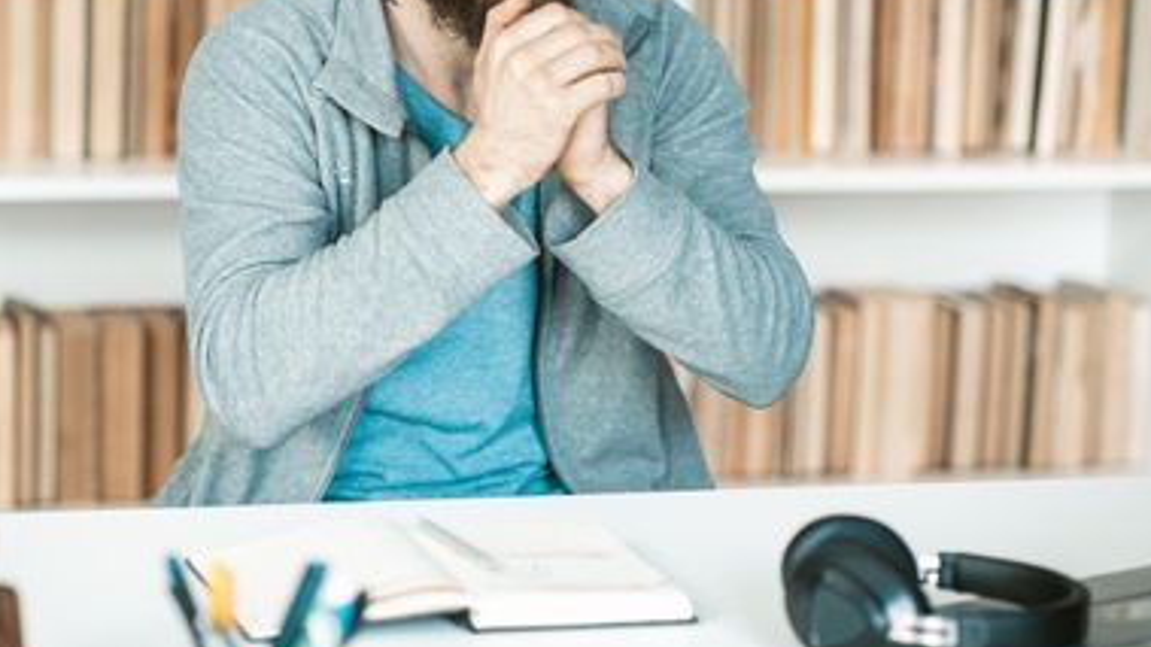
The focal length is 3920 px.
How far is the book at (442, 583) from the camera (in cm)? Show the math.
Endpoints: (200, 584), (653, 564)
True size ≈ 31.7 cm
Size in pixels = √((653 − 200)² + (584 − 564)²) = 453 px
Depth = focal length × true size ÷ size in pixels = 3920 × 31.7 ÷ 453 = 274.3 cm
